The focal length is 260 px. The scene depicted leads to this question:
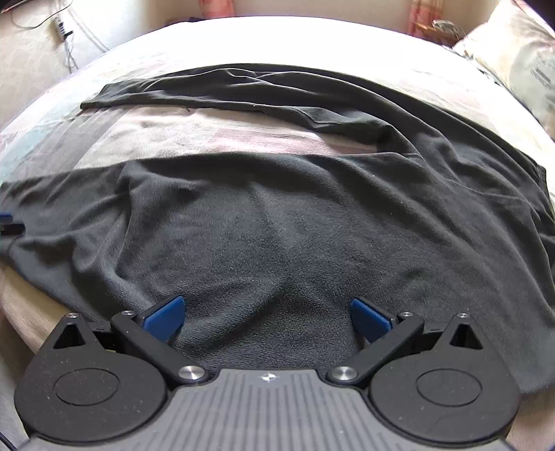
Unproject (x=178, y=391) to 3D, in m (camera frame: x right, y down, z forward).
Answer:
(-0.022, 0.037, 0.052)

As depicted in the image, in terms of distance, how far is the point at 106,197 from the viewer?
0.21 metres

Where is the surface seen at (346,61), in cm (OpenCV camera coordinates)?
(15.4, -35.8, 41.7)

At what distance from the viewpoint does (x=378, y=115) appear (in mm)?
256

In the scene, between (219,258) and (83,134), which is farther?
(83,134)

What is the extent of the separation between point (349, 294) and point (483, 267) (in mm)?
120

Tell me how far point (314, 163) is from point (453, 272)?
0.474 feet

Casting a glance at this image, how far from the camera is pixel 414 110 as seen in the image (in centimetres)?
26.4

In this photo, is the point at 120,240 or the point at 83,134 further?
the point at 83,134

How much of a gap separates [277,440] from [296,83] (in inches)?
14.10

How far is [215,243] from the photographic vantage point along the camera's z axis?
0.18 metres

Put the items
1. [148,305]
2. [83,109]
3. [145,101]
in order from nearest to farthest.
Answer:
[148,305]
[145,101]
[83,109]

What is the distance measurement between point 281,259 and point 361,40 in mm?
810

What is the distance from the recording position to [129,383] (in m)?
0.05

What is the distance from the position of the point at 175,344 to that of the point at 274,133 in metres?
0.22

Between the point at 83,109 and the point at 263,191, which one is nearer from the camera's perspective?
the point at 263,191

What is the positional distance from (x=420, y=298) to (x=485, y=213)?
0.408 feet

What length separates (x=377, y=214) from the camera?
7.16 inches

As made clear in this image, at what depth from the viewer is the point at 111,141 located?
0.904ft

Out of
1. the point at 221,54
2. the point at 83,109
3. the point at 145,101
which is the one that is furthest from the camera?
the point at 221,54

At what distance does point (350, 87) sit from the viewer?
0.889ft

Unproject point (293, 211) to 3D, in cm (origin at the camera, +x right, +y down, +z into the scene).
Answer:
(1.7, -2.0, 18.8)

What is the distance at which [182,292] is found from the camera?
0.15 m
